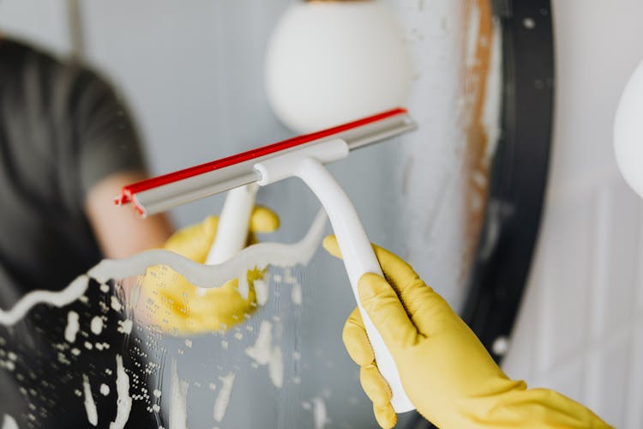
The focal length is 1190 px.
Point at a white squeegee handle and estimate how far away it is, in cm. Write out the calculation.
Location: (345, 237)
Endpoints: (303, 149), (411, 409)
Span in the image = sqrt((411 - 303)**2 + (409 - 149)**2) = 282 px
Real span ~ 20.0 cm
Distance = focal length * real span / span in the image = 1190 * 20.0 / 282 = 84.4 cm
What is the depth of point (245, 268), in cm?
88.3
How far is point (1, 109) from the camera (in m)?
0.79
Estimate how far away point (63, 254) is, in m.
0.82
